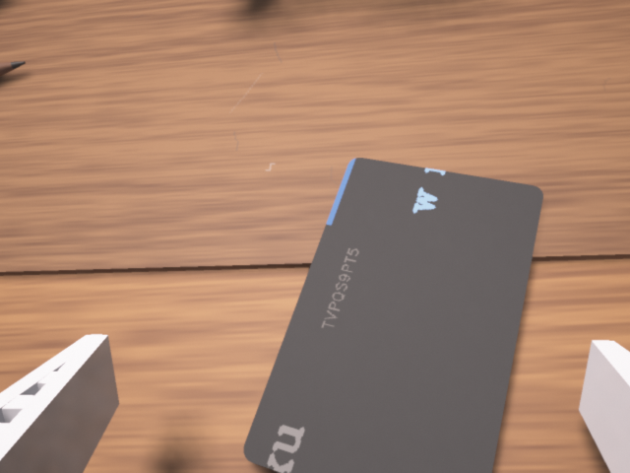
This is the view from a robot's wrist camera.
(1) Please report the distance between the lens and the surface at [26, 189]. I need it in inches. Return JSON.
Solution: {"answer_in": 7.4}
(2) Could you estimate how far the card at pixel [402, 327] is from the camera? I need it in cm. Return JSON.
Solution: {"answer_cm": 13.8}
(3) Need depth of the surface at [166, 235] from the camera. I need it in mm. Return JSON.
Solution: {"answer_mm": 167}
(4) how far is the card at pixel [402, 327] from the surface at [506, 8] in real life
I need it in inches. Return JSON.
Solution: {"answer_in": 4.5}
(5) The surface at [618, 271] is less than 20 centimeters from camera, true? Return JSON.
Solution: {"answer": true}
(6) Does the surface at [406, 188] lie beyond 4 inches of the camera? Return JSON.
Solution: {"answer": true}
